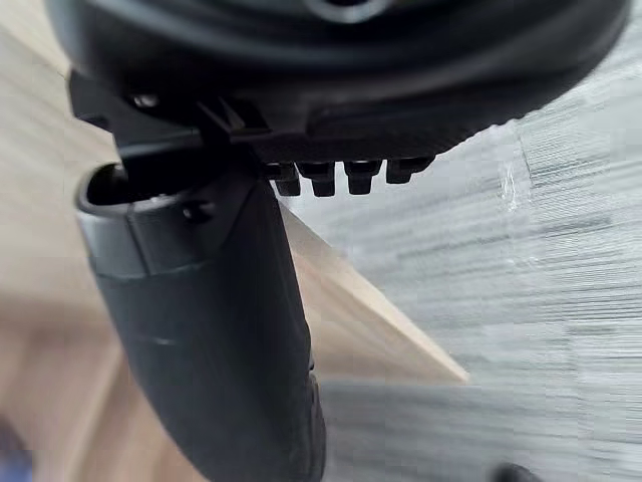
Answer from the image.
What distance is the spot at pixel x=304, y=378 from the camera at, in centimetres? 7.9 cm
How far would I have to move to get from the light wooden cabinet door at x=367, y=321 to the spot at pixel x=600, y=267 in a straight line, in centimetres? 64.0 cm
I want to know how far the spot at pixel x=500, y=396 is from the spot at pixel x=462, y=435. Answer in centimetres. 10.3 cm
